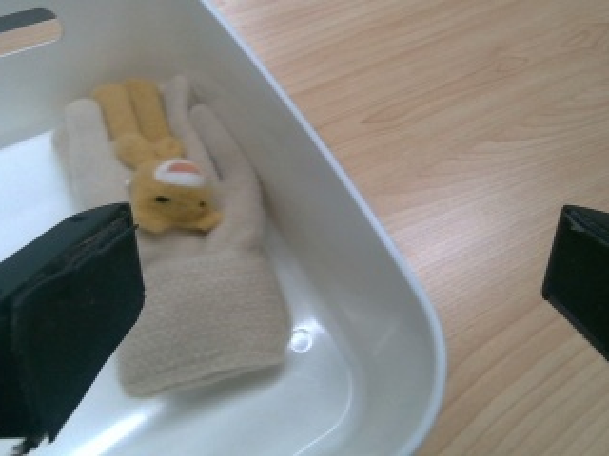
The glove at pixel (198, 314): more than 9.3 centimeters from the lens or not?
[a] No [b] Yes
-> [b]
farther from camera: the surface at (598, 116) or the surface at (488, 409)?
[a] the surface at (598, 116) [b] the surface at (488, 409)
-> [a]
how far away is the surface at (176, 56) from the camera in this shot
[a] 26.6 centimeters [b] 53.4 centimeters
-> [a]
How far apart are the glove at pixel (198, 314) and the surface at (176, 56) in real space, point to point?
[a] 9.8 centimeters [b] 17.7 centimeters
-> [b]
